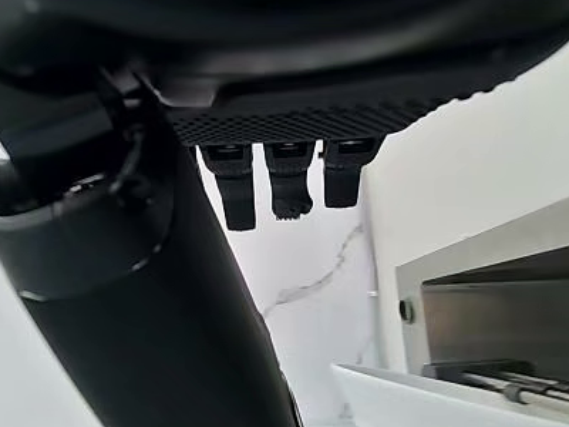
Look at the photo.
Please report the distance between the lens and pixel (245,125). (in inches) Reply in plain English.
It's roughly 2.9 in from the lens.

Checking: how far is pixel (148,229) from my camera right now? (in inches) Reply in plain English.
Pixel (148,229) sits about 2.4 in away.

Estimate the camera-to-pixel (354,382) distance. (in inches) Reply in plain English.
The depth is 9.8 in.

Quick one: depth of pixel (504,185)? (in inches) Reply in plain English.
Around 13.9 in.

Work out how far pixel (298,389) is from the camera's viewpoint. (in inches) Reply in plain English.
Its depth is about 20.9 in.

